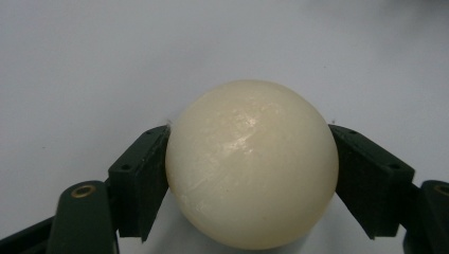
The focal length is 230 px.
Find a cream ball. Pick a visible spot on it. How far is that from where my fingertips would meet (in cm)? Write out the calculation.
Where the fingertips would meet: at (244, 142), depth ≈ 11.4 cm
Cream ball: at (251, 159), depth ≈ 7.3 cm
Forward = object depth − fingertip depth = 7.3 − 11.4 = -4.1 cm
Right of the fingertips ≈ -0.1 cm
Down from the fingertips ≈ 0.3 cm
Distance = √(forward² + right² + down²) = √((-4.1)² + (-0.1)² + 0.3²) = 4.1 cm
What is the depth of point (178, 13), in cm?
16.7
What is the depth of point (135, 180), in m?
0.065
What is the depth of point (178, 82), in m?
0.142
